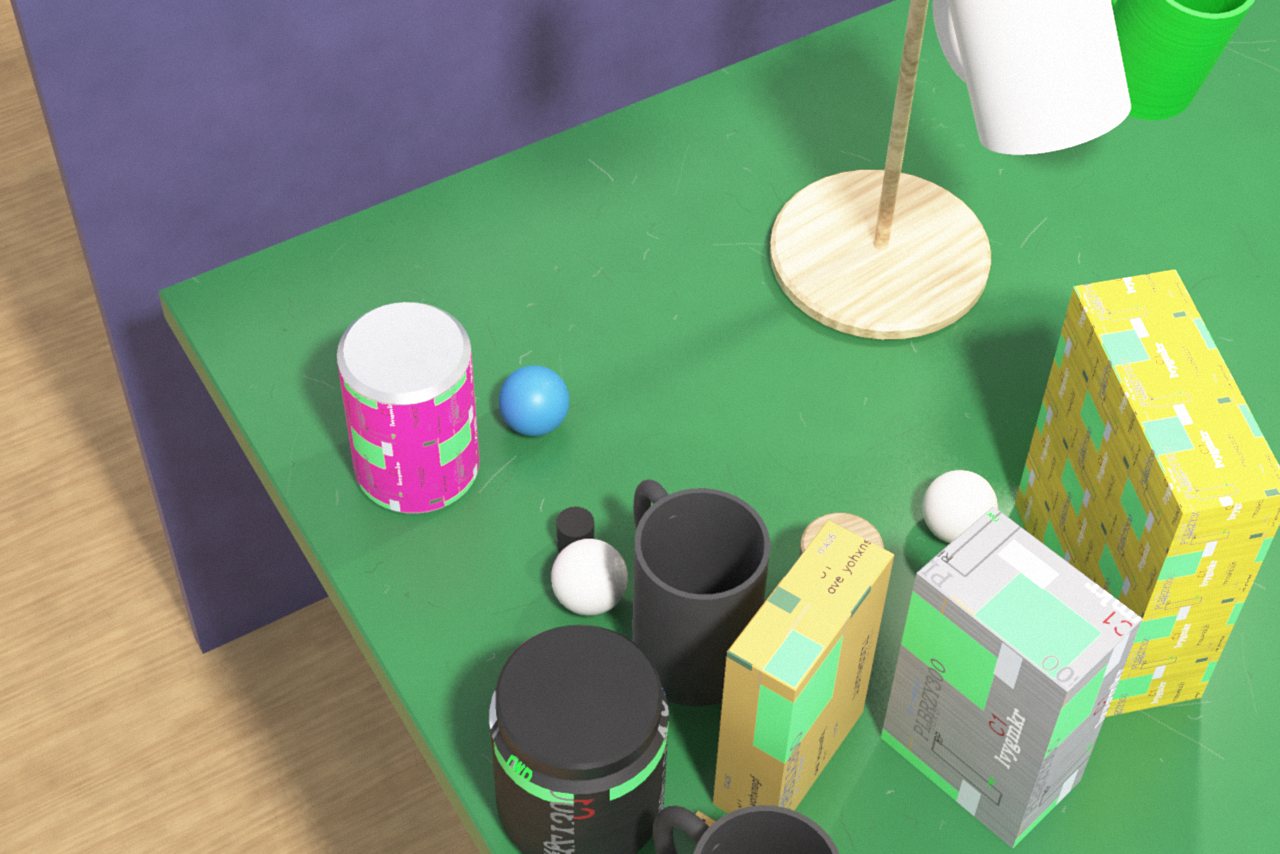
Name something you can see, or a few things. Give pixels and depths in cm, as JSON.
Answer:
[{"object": "box", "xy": [1152, 479], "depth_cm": 100.0}]

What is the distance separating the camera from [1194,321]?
1.04 meters

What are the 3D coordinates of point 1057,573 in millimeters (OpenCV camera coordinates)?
(201, 70, 985)

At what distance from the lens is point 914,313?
128.2 centimetres

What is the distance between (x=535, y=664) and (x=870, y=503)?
0.28 m

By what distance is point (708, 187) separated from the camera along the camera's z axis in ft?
4.49

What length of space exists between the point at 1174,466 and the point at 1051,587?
0.08 meters

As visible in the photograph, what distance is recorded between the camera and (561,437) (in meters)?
1.24

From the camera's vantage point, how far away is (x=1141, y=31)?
3.697ft

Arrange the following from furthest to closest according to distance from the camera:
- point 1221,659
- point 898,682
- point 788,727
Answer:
point 1221,659
point 898,682
point 788,727

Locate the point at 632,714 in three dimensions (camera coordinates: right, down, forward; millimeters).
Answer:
(-4, 139, 991)

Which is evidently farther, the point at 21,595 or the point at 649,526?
the point at 21,595

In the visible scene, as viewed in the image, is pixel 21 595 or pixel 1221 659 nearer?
pixel 1221 659

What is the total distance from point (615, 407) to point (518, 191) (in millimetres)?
195

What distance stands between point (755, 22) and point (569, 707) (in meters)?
0.82

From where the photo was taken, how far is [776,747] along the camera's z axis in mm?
1000

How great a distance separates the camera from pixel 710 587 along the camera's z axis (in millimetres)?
1148

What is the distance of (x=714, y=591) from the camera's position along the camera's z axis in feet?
3.77
